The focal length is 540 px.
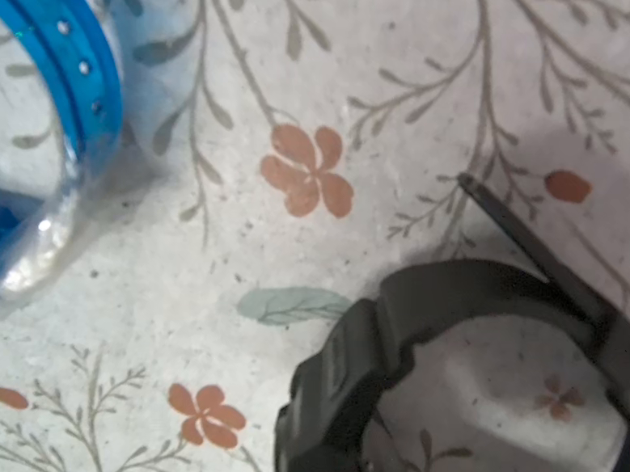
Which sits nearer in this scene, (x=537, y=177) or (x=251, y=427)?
(x=537, y=177)

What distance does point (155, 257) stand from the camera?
121 mm

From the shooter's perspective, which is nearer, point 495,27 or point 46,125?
point 495,27

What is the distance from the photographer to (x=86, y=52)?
0.094 meters

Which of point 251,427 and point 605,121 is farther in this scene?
point 251,427

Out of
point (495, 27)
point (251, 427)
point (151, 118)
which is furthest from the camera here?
point (251, 427)

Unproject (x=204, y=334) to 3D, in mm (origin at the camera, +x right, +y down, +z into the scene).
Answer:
(-24, 21, 125)

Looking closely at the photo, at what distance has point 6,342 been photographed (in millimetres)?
138

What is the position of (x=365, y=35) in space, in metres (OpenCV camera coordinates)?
(0.009, -0.032, 0.094)

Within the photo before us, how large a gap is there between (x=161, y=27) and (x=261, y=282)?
0.049m

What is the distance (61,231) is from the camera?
9.6 cm

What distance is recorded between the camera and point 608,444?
0.112 metres

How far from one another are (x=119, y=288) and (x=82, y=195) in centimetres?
3.5

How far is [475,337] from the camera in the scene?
11.0 cm

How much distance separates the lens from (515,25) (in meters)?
0.088

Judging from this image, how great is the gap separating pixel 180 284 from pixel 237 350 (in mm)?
18

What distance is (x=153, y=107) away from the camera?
4.26 inches

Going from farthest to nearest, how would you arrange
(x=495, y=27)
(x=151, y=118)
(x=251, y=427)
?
1. (x=251, y=427)
2. (x=151, y=118)
3. (x=495, y=27)

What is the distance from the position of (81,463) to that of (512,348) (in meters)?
0.113

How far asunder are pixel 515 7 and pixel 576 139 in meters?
0.024

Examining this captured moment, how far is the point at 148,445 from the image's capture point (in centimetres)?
14.1

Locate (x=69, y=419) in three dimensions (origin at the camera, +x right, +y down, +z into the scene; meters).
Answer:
(-0.060, 0.043, 0.143)

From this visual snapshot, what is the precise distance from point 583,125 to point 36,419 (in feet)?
0.466
